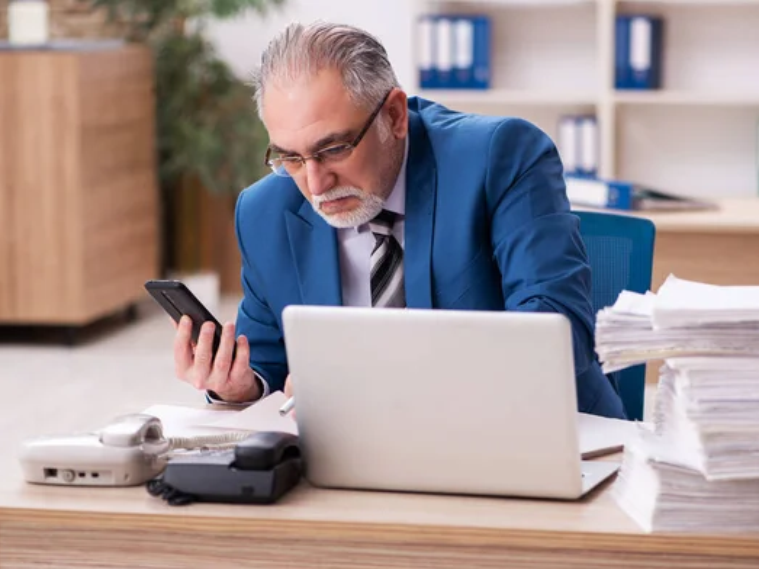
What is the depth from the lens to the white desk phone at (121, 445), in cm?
278.0
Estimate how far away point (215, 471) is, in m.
2.705
